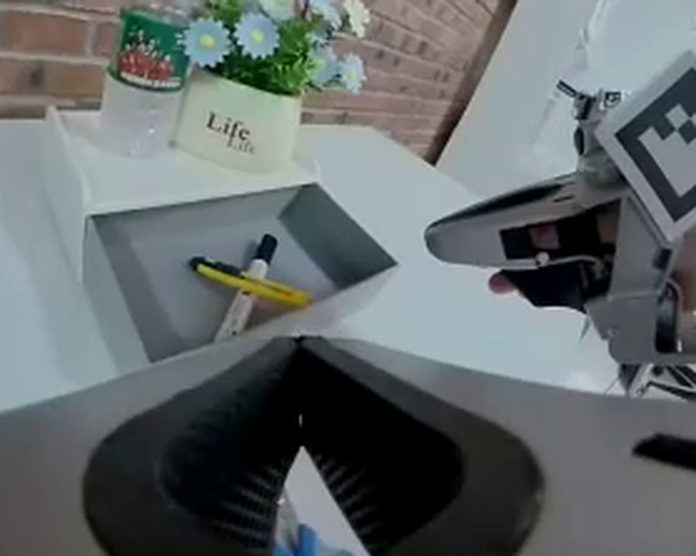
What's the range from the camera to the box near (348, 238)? 37.7 centimetres
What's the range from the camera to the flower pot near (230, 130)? 29.4 centimetres
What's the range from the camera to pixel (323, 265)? 38.8 centimetres
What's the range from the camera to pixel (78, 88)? 36.2 centimetres
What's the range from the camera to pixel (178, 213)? 29.5 centimetres
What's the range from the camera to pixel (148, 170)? 26.6 centimetres
